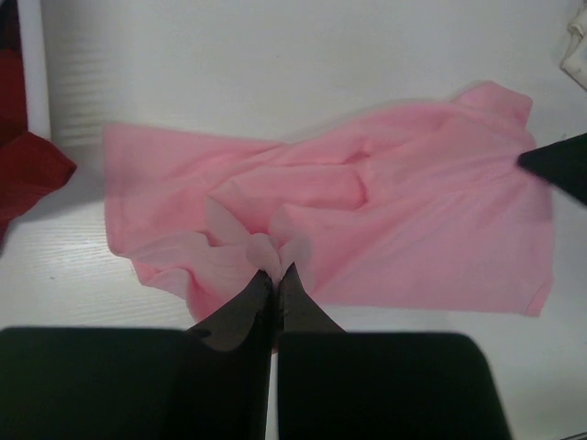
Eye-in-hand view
In this picture, how far from the camera is the spot at x=437, y=321? A rough figure will do. Reply in plain English. About 442 millimetres.
The spot at x=559, y=137 to the spot at x=127, y=217, how far? A rough figure will do. Reply in plain English. I get 570 millimetres.
Which one is deeper in the image, the spot at x=559, y=137 or the spot at x=224, y=150? Reply in plain English. It would be the spot at x=559, y=137.
Need to know if the spot at x=416, y=145 is further from the camera than the spot at x=523, y=61. no
